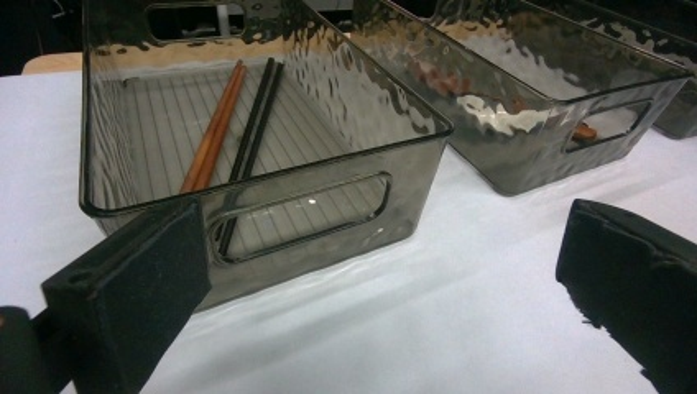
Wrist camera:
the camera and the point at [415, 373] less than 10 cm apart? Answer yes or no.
no

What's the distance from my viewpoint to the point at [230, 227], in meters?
about 0.208 m

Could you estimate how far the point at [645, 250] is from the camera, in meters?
about 0.062 m

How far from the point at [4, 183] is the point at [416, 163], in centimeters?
about 25.6 cm

